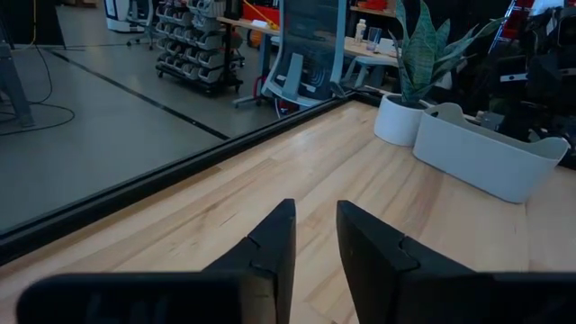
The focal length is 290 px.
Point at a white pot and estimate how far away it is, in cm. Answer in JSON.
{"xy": [397, 124], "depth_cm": 55.3}
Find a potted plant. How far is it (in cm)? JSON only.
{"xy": [430, 57], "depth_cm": 49.9}
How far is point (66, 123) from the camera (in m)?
2.255
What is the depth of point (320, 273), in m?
0.279
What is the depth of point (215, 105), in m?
3.026
